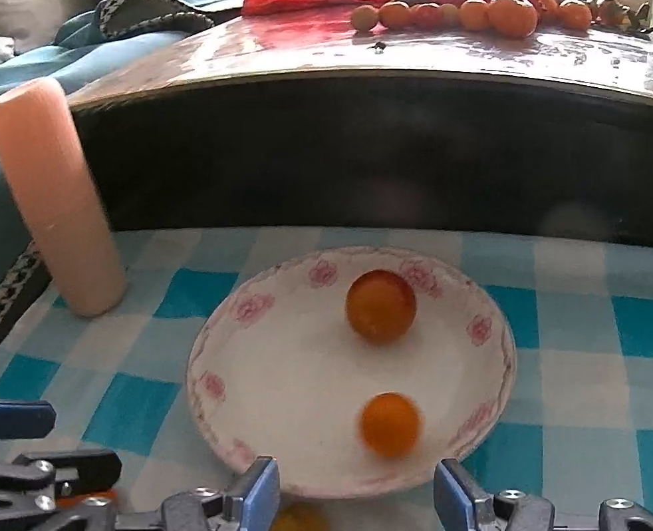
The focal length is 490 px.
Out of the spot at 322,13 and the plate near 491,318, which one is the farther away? the spot at 322,13
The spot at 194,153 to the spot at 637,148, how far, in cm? approx. 33.1 cm
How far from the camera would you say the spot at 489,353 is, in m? approx. 0.259 m
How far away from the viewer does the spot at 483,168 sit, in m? approx. 0.336 m
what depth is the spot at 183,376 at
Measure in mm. approx. 308 mm
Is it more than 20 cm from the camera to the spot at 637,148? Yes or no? yes
